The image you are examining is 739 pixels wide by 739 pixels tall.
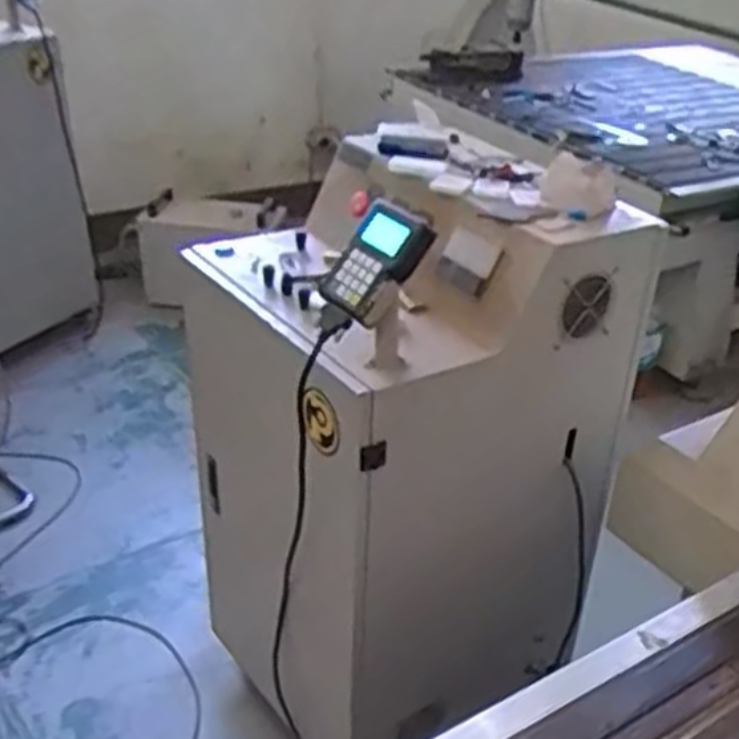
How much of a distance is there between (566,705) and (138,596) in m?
1.488

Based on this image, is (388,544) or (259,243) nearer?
(388,544)

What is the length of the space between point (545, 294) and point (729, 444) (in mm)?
353

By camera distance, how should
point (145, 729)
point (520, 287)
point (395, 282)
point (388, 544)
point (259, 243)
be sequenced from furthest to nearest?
point (145, 729) > point (259, 243) > point (388, 544) > point (520, 287) > point (395, 282)

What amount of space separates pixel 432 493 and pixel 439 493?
0.012m

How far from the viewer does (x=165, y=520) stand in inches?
102.92

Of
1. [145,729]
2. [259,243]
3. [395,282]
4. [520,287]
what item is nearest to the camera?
[395,282]

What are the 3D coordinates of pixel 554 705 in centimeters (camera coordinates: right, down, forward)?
(21.0, 38.1, 102.4)

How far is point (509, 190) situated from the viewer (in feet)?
5.033

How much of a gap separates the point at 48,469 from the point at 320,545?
4.807 ft

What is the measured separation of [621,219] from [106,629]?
1.484 metres

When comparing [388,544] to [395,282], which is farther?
[388,544]

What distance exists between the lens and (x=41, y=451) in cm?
275.7

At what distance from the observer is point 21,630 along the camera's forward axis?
2.169 meters

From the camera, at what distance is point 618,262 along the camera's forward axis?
4.672 feet

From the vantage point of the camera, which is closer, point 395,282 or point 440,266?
point 395,282

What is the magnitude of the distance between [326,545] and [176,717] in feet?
2.366

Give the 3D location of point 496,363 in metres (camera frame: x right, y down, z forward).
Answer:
(0.189, -0.008, 1.401)

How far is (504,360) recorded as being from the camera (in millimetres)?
1404

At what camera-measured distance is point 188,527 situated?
2582 mm

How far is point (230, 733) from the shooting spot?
75.92 inches

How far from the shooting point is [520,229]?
1.359 meters

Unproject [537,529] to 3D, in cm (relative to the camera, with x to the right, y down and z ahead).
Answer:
(30.2, 28.7, 166.0)
